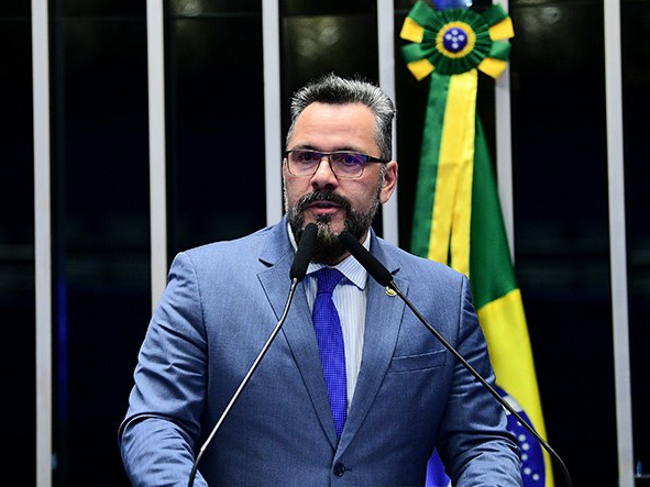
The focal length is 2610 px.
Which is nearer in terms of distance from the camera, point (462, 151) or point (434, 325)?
point (434, 325)

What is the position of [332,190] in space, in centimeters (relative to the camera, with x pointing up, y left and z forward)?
(10, -2, 514)

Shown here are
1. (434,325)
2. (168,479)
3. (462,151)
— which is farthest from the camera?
(462,151)

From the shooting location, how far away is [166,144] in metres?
9.53

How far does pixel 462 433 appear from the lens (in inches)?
210

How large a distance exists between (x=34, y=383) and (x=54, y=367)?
0.09 m

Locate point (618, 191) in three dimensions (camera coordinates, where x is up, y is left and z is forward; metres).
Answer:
(0.18, -1.05, 9.30)

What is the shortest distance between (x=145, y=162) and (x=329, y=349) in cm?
444

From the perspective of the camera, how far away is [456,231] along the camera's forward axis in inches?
346

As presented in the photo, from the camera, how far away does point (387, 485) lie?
506 cm

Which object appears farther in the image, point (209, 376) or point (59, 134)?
point (59, 134)

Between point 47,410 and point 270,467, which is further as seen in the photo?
point 47,410

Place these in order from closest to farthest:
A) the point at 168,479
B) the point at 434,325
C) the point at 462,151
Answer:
the point at 168,479 < the point at 434,325 < the point at 462,151

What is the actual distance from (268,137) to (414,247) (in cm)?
94

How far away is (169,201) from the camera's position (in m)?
9.52

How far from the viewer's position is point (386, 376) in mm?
5139

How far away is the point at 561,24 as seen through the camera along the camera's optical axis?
373 inches

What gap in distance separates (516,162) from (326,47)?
82cm

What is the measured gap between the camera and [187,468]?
4.60 meters

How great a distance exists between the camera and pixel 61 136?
953cm

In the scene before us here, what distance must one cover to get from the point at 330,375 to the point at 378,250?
48 centimetres

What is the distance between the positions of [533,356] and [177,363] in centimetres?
439

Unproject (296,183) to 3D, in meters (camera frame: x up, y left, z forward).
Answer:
(0.12, 0.06, 5.18)
